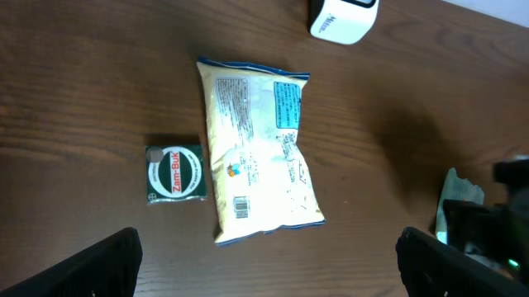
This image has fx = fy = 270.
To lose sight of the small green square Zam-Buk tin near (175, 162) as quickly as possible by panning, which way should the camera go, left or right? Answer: Right.
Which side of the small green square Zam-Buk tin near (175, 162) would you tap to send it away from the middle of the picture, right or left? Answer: Right.
